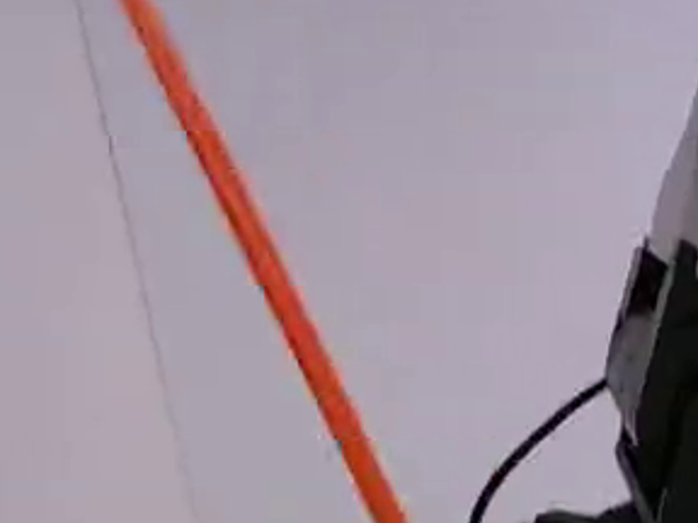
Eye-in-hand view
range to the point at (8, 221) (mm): 627
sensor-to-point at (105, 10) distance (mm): 784
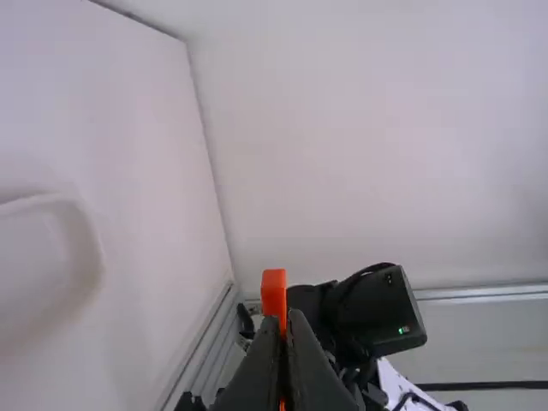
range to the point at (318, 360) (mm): 66
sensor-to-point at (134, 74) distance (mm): 624
